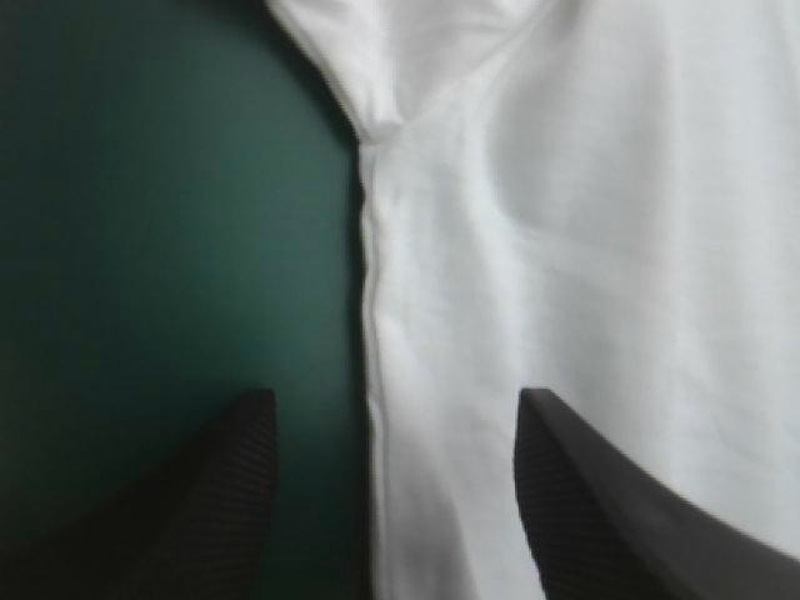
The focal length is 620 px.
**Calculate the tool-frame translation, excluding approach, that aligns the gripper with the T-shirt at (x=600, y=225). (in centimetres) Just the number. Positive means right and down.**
[5.2, -2.6]

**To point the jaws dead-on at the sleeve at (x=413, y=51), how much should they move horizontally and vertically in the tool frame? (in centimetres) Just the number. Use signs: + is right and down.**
[0.3, -6.8]

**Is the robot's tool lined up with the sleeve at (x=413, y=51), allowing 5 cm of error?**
nope

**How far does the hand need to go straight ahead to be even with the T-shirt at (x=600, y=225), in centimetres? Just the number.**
5.2

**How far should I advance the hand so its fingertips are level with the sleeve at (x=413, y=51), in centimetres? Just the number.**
5.8

